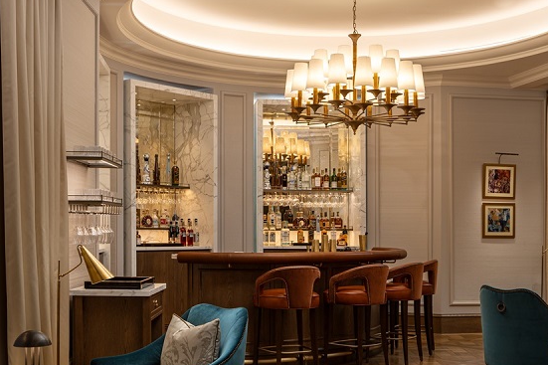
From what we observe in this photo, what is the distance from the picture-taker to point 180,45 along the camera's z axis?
28.8ft

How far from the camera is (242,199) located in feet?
32.0

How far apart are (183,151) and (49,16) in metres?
5.14

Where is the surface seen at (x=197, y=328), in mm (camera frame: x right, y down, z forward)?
(-347, 665, 3894)

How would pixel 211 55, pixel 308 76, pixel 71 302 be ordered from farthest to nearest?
pixel 211 55, pixel 308 76, pixel 71 302

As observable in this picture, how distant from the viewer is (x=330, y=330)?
7.65 meters

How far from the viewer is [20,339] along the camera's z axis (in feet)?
10.6

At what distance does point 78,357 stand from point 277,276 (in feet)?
6.80

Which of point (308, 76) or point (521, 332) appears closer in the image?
point (521, 332)

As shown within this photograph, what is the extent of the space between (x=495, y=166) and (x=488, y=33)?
1.71m

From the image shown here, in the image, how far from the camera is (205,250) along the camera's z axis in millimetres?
9678

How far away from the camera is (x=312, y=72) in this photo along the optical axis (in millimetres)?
7125

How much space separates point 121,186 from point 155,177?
0.83 metres

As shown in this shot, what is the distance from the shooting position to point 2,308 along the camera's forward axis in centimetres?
416

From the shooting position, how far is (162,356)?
4100 mm

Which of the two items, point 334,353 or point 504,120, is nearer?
point 334,353

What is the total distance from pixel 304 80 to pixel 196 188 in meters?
2.96

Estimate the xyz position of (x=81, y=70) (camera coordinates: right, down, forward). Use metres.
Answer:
(-1.37, -0.80, 6.03)

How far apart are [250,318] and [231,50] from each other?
134 inches

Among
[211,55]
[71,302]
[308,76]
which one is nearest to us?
[71,302]

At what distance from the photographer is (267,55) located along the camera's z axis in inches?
381

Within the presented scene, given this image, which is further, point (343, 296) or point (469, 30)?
point (469, 30)

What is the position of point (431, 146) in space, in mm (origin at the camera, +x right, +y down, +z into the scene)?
(1877, -429, 9994)
